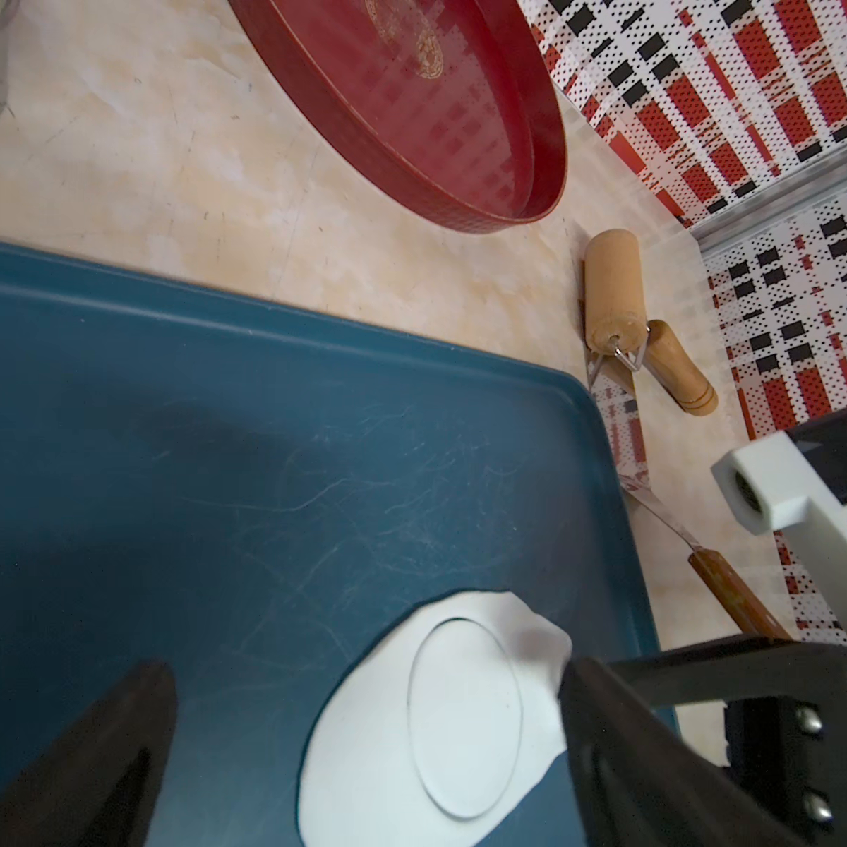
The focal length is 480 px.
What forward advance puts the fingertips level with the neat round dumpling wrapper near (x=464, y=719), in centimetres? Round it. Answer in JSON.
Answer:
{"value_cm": 5}
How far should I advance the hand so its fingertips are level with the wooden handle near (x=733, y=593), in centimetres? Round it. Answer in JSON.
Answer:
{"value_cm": 14}
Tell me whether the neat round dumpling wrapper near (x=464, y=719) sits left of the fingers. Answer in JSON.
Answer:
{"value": false}
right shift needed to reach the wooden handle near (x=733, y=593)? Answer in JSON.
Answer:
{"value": true}
